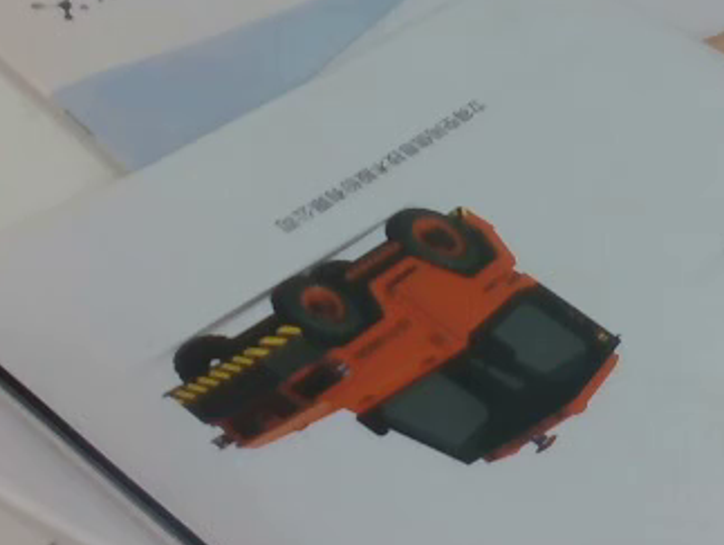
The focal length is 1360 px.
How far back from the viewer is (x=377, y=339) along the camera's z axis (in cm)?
29.8

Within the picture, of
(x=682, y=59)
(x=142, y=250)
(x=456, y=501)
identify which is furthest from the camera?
(x=682, y=59)

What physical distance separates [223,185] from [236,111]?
0.111 feet

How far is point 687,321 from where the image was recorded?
0.30 m

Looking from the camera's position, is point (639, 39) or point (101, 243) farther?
point (639, 39)

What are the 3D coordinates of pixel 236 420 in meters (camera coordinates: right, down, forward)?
(-0.025, 0.030, 0.280)

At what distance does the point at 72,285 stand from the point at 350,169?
7.7 centimetres

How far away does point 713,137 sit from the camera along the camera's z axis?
1.159ft

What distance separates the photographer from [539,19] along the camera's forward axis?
0.39m

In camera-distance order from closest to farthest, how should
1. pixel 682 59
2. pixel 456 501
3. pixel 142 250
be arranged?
pixel 456 501, pixel 142 250, pixel 682 59

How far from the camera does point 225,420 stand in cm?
28.0

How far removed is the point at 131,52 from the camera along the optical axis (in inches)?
14.88

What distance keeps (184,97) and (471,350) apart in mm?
118

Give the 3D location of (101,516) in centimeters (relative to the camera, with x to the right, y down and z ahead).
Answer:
(-4.9, 4.7, 26.5)

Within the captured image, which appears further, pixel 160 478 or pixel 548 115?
pixel 548 115

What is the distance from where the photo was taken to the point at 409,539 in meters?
0.26

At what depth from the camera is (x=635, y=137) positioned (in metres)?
0.35

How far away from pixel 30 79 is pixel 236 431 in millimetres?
137

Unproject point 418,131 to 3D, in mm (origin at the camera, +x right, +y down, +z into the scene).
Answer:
(15, -37, 355)

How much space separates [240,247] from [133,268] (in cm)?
2.5

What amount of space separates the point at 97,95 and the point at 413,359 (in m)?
0.12

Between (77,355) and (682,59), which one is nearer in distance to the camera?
(77,355)

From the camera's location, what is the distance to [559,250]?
32.0cm
